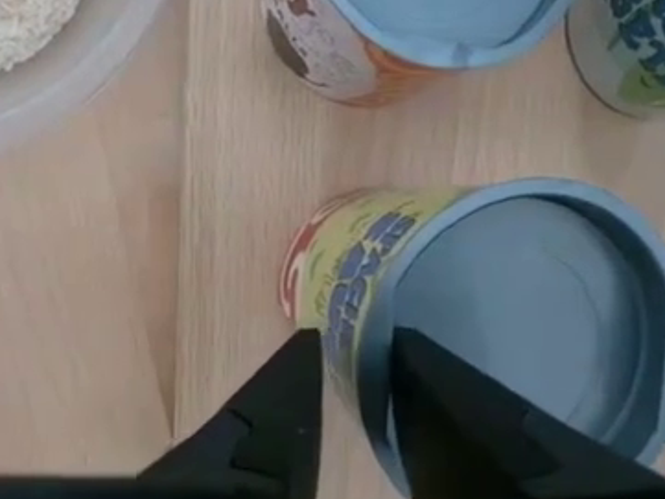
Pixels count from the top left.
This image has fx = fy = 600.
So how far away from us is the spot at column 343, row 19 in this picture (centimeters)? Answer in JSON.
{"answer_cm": 12.1}
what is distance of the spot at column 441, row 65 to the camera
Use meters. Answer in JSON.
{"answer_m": 0.124}
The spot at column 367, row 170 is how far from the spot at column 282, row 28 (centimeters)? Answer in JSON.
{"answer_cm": 4.8}
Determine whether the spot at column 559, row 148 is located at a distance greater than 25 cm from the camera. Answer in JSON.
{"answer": false}
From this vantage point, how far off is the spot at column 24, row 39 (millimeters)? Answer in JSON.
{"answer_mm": 181}
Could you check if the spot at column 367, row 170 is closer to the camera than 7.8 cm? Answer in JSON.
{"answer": false}
